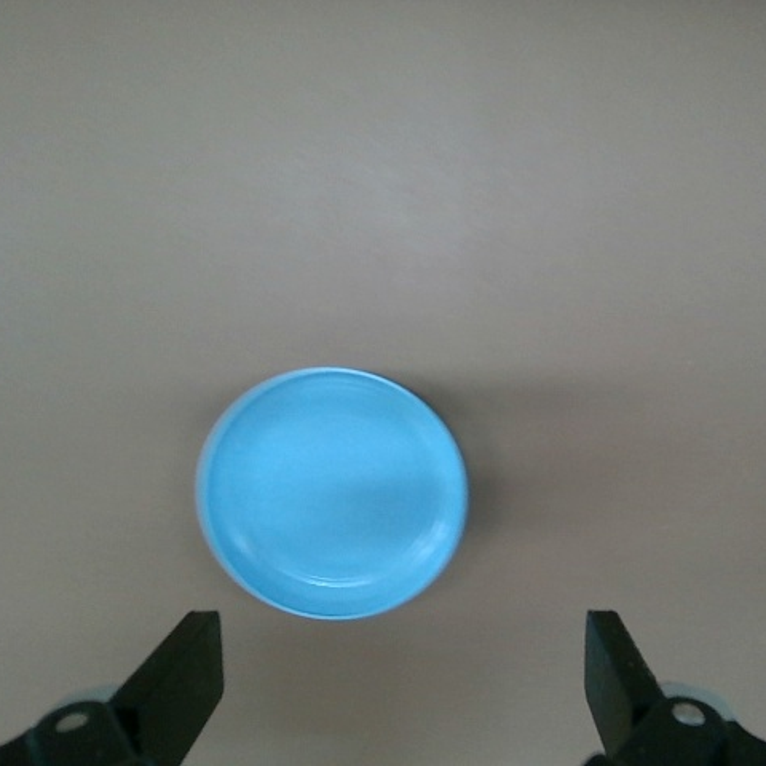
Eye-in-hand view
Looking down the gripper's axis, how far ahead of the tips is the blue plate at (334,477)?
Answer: 12.3 in.
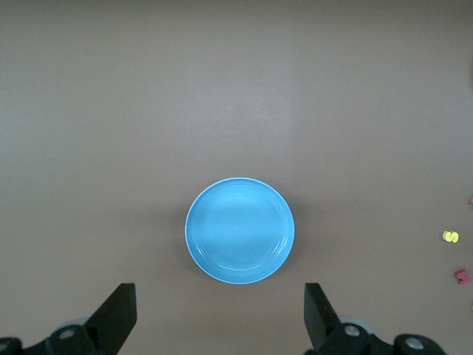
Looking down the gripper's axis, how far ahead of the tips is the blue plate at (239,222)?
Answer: 14.4 in.
